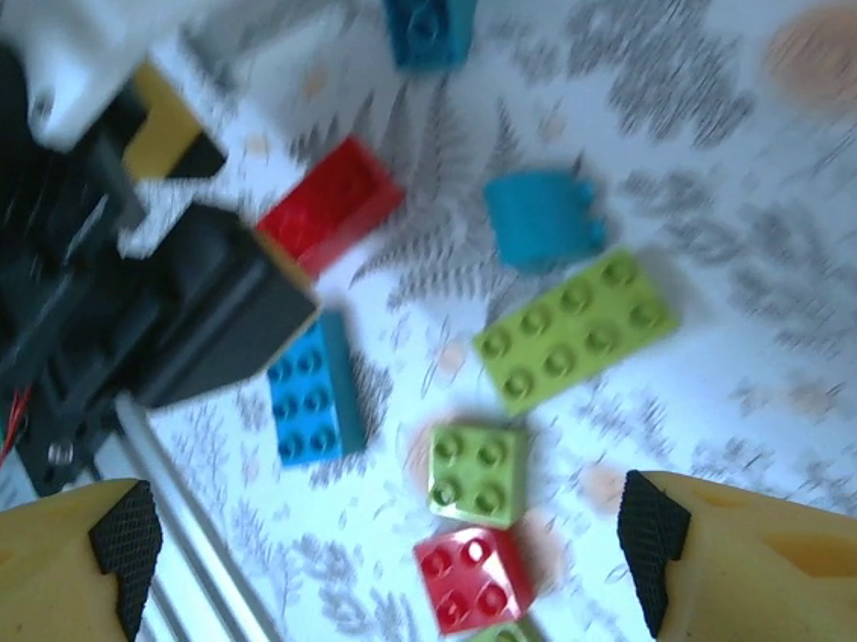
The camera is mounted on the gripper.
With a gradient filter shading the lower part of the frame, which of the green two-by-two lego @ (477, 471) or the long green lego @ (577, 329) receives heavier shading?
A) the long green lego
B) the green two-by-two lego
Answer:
B)
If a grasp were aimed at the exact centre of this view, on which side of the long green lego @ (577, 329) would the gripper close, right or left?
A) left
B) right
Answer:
A)
